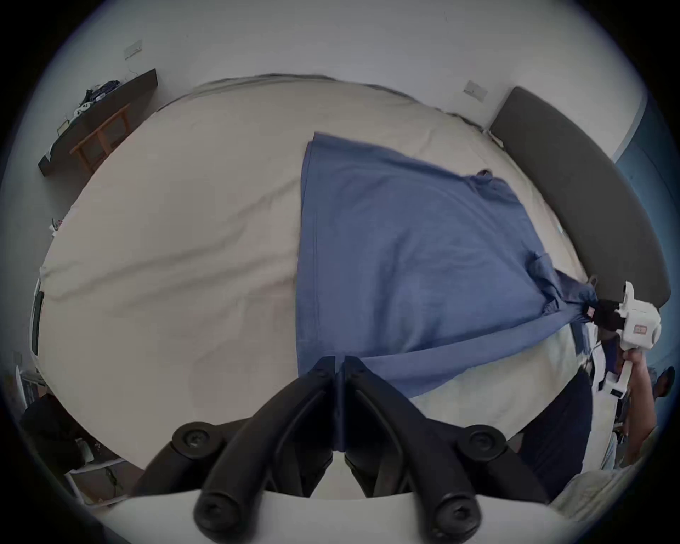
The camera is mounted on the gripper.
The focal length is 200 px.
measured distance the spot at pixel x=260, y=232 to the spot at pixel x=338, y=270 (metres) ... 0.108
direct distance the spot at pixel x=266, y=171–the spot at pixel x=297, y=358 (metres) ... 0.290
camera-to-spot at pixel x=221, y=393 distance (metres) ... 0.147
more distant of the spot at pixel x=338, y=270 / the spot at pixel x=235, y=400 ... spot at pixel x=338, y=270
